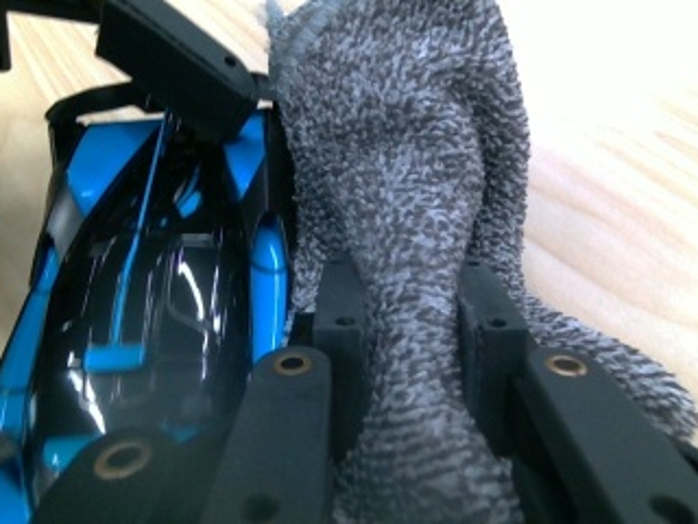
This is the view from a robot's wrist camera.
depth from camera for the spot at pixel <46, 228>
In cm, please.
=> Roughly 12.1cm from the viewpoint.
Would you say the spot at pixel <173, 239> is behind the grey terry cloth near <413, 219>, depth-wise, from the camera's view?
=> Yes.
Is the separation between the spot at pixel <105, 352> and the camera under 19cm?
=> Yes.
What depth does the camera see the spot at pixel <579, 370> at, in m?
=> That's 0.064m.
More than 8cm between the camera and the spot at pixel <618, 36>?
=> Yes.
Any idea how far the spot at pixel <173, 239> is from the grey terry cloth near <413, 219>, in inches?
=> Best guess: 2.3in.
